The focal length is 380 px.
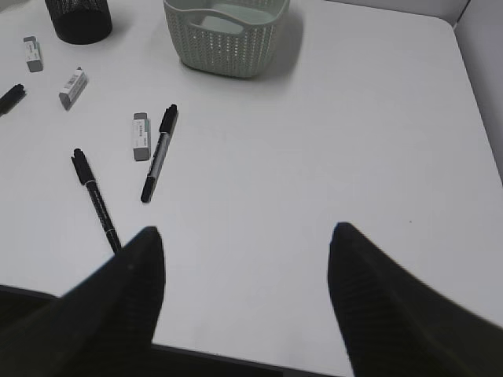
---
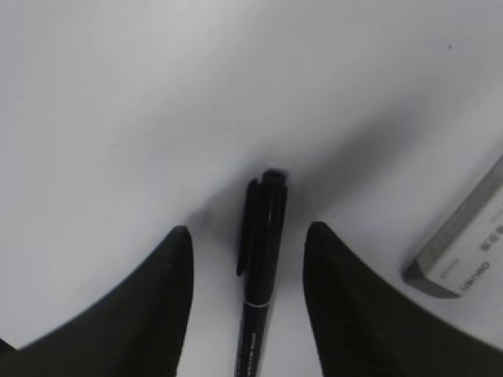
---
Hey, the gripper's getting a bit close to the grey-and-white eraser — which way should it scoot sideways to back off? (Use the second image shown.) left
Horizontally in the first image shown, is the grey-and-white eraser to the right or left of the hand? left
